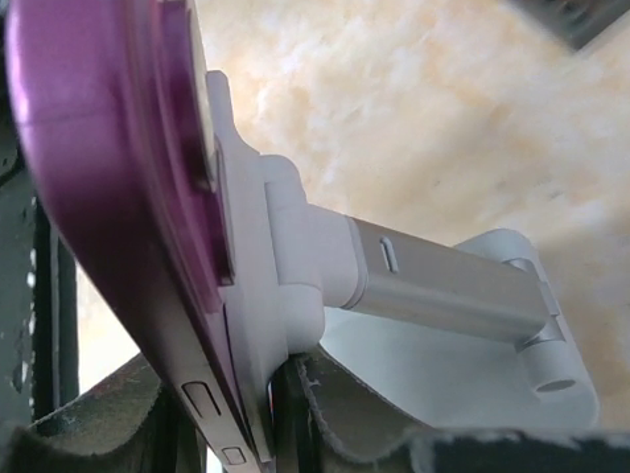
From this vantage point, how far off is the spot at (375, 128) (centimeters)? 27 cm
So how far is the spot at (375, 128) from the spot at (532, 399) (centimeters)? 14 cm
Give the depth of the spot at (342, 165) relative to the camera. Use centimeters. 27 cm
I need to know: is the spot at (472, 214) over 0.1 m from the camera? yes
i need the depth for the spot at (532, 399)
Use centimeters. 17 cm
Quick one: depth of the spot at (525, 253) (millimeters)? 184 mm
